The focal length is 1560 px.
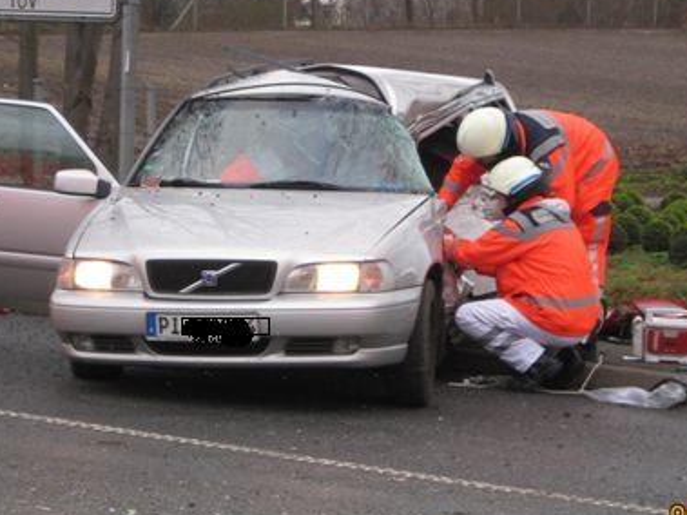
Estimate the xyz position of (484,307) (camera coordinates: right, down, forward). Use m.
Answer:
(0.77, 0.27, 8.54)

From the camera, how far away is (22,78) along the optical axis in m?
19.2

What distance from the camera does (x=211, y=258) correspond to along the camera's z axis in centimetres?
741

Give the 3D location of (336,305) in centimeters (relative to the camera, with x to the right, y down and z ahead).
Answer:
(-3, 22, 735)

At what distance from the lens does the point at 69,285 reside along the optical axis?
25.3ft

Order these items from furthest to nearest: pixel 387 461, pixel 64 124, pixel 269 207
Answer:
1. pixel 64 124
2. pixel 269 207
3. pixel 387 461

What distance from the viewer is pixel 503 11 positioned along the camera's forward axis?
2271 inches

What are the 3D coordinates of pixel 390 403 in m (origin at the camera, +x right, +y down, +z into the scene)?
(0.24, 0.75, 8.05)

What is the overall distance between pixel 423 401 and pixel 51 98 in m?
22.0

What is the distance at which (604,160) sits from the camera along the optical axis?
31.2 feet

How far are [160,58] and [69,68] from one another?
21.5 meters

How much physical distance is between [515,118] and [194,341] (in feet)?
8.79

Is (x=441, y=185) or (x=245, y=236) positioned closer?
(x=245, y=236)

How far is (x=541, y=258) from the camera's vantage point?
8462 millimetres

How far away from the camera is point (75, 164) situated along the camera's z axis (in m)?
9.89

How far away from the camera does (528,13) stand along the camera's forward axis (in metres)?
58.0

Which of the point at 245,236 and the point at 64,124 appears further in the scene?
the point at 64,124

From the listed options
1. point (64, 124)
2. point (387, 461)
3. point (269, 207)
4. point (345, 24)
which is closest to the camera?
point (387, 461)

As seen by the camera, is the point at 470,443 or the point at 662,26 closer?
the point at 470,443

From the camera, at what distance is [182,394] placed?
26.6 ft

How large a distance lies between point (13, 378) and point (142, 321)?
1320mm

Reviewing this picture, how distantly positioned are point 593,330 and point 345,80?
257 centimetres

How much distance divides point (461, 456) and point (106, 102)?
11.0 m
